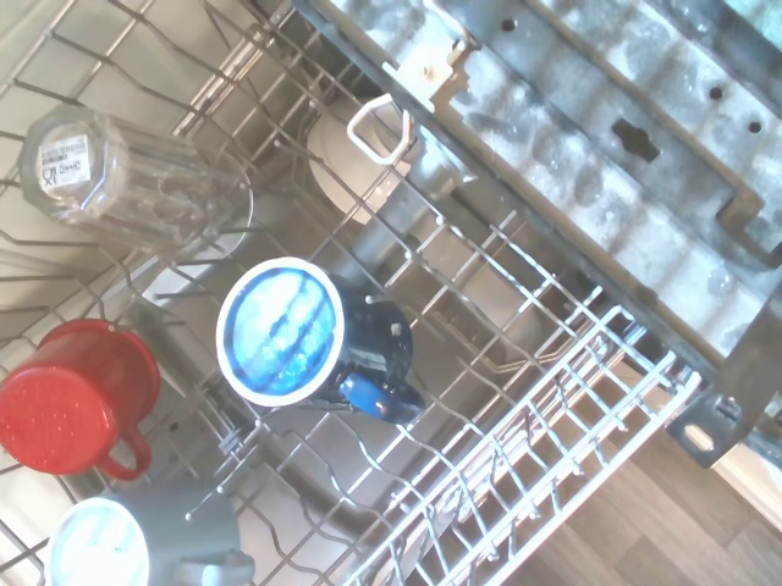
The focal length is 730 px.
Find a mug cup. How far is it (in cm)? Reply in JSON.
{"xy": [80, 396], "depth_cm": 47.3}
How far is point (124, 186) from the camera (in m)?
0.416
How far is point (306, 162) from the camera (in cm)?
55.3
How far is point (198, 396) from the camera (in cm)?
53.9
